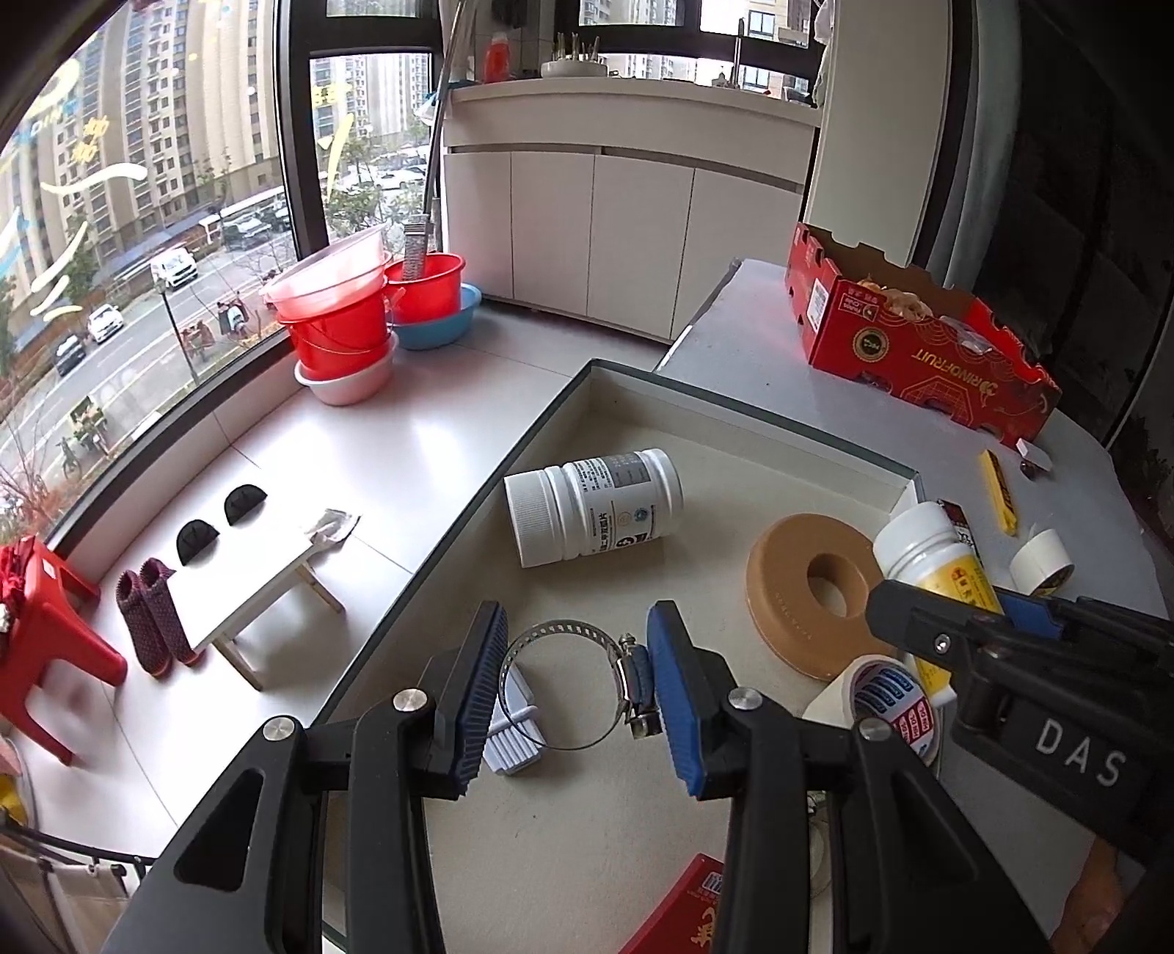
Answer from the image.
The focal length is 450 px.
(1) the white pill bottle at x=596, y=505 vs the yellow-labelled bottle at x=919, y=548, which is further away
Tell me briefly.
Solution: The white pill bottle is further away.
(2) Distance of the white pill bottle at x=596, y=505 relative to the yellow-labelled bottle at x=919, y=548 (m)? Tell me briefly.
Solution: Roughly 0.119 m.
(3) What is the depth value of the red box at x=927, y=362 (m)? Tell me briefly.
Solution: 0.290 m or so.
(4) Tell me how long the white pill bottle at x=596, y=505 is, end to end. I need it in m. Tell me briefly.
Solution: I make the white pill bottle at x=596, y=505 about 0.068 m.
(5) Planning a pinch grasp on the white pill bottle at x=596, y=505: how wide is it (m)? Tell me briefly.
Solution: It measures about 0.037 m.
